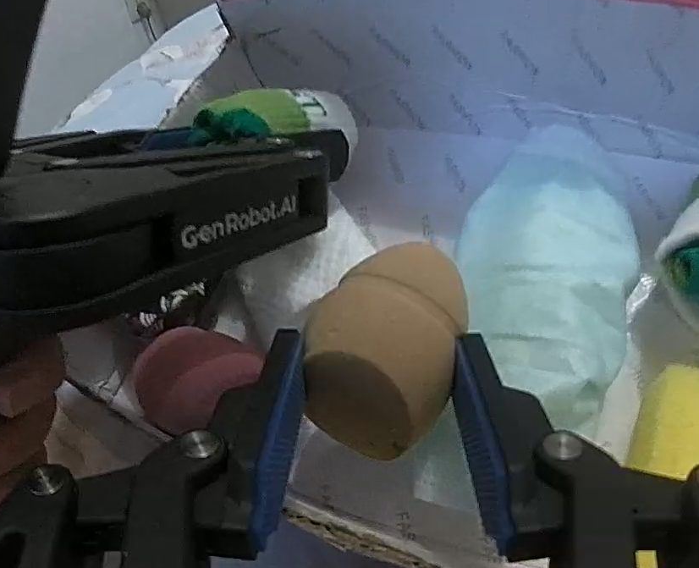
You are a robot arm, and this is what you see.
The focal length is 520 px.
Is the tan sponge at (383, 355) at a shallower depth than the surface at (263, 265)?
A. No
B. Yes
B.
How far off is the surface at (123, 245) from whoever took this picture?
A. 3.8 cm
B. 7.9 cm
B.
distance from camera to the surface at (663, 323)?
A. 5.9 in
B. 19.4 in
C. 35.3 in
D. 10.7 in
A.
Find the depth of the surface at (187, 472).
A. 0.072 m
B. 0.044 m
A.
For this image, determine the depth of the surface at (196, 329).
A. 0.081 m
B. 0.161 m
B.
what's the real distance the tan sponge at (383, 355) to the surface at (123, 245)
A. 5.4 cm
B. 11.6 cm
A.
